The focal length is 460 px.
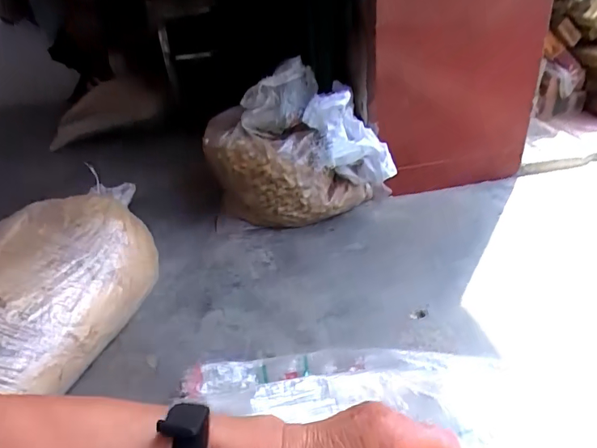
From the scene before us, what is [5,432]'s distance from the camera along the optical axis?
0.256 meters

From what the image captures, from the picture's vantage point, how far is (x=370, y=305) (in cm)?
105.4

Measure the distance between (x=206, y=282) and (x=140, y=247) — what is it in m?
0.182

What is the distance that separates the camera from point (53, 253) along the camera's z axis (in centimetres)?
95.3

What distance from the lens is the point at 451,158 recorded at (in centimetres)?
146.8

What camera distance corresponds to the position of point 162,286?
1124 millimetres

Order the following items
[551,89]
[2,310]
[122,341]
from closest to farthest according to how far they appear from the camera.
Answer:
[2,310]
[122,341]
[551,89]

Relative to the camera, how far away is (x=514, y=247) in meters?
1.291

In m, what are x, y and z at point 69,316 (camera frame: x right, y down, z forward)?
(-0.429, 0.173, 0.867)

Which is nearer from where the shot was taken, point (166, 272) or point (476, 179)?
point (166, 272)

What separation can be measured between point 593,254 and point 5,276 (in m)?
1.526

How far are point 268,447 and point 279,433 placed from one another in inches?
0.45

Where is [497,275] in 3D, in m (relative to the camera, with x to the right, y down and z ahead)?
(0.506, 0.131, 1.183)

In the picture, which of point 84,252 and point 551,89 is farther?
point 551,89

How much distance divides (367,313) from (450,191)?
0.627 metres

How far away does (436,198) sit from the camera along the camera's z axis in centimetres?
140.3

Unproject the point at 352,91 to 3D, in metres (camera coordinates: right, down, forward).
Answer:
(0.157, -0.385, 1.350)

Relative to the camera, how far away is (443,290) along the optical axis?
3.550 ft

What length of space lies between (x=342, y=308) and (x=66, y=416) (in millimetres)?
811

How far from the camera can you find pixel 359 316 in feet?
3.366

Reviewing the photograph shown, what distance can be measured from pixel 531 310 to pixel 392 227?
397 mm

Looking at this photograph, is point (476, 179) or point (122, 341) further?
point (476, 179)

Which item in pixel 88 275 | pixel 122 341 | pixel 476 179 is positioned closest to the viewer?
pixel 88 275
